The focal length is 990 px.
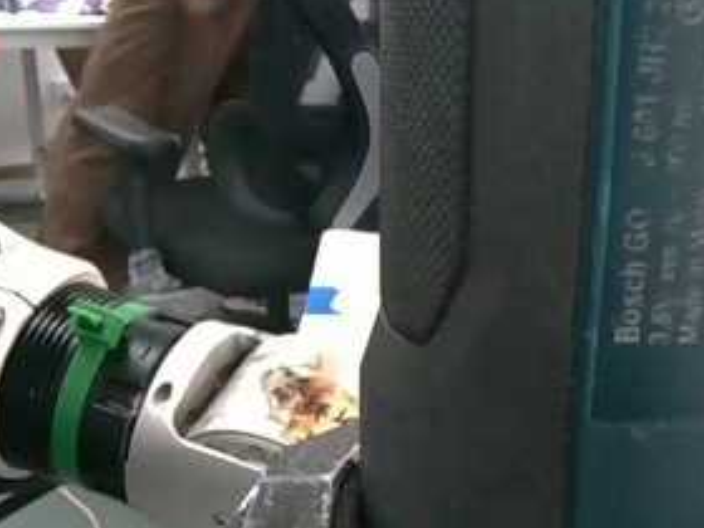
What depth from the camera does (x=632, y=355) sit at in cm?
6.0

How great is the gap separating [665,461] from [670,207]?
17 mm

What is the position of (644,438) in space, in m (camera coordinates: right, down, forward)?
(0.019, 0.011, 0.061)

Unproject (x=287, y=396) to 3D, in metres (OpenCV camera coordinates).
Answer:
(-0.016, 0.034, 0.257)

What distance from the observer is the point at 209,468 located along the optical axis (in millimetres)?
246

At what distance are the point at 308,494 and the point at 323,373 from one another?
191 millimetres

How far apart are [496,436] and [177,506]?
20.3cm

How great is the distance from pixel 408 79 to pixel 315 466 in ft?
0.110

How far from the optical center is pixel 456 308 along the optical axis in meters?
0.064

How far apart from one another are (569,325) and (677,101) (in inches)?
0.59

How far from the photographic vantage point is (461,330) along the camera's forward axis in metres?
0.064

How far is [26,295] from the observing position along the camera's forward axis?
0.272 m

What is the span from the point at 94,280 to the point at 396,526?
22.8 cm

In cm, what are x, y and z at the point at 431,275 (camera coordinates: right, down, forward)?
(0.5, 0.1, 6.5)

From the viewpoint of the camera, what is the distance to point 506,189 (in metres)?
0.061

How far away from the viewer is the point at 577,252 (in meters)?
0.060

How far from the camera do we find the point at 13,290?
0.273 m

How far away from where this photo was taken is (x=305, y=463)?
0.270ft
